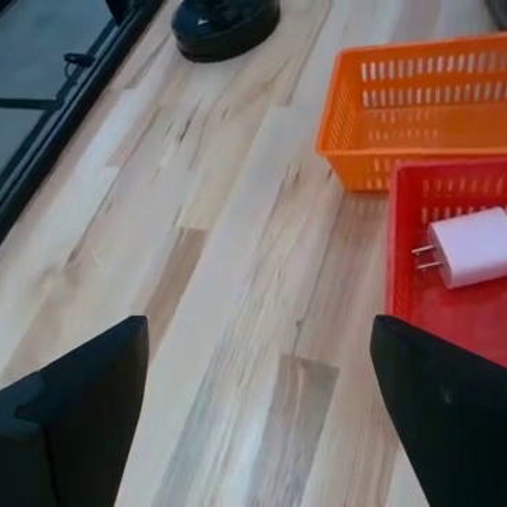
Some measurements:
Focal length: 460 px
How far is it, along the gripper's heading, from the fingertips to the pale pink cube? 0.17 meters
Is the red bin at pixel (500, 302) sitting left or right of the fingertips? right
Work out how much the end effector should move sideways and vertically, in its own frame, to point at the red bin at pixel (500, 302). 0.17 meters to the right, 0.07 meters down
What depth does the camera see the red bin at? 0.29 meters
